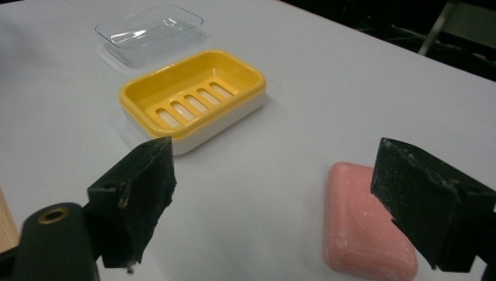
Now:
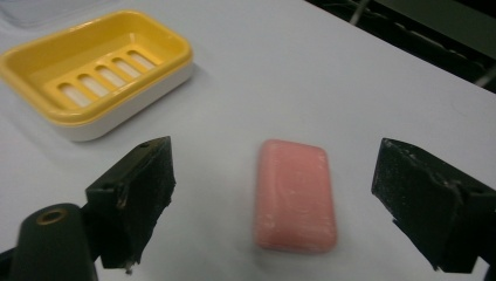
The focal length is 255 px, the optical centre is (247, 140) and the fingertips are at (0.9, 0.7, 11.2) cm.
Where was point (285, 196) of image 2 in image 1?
[358, 216]
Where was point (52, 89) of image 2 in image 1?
[152, 113]
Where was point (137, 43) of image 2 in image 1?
[218, 77]
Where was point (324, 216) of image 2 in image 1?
[401, 241]
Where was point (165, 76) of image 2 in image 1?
[240, 104]
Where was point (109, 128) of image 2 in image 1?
[193, 146]
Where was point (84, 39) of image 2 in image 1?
[177, 73]
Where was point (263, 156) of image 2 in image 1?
[333, 177]
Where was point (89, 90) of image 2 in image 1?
[179, 114]
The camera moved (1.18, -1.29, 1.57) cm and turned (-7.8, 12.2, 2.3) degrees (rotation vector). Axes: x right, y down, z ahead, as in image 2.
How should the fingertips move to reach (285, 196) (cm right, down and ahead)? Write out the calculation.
Match in image 1: (358, 216)
Lens distortion: small
Without the rotation = (358, 216) rotated by (7.8, -12.2, -2.3) degrees = (298, 173)
Parallax in y = 173 - 196 = -23 px
Pixels from centre = 173 - 140 = 33 px
Depth = (focal length * move down - pixels from centre * move ahead) / parallax = (255 * (-1.29) - 33 * 1.57) / (-23) = (-328.95 - 51.81) / (-23) = -380.76 / (-23) = 16.6 cm
Right of the camera = (x - centre x) * depth / focal length = (285 - 247) * 16.6 / 255 = 2.5 cm
Down from the camera = (y - centre y) * depth / focal length = (196 - 140) * 16.6 / 255 = 3.6 cm
From the fingertips = (right, down, depth) - fingertips = (2.5, 3.6, 16.6) - (0.9, 0.7, 11.2) = (1.6, 2.9, 5.4) cm
Between the fingers? no
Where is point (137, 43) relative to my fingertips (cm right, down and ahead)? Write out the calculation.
Match in image 1: (218, 77)
Lens distortion: small, but there's too little parallax to triangulate reliably
Estimated depth: about 25.6 cm
Right of the camera = (x - centre x) * depth / focal length = (137 - 247) * 25.6 / 255 = -11.0 cm
Down from the camera = (y - centre y) * depth / focal length = (43 - 140) * 25.6 / 255 = -9.7 cm
From the fingertips = (right, down, depth) - fingertips = (-11.0, -9.7, 25.6) - (0.9, 0.7, 11.2) = (-11.9, -10.4, 14.4) cm
Between the fingers? no
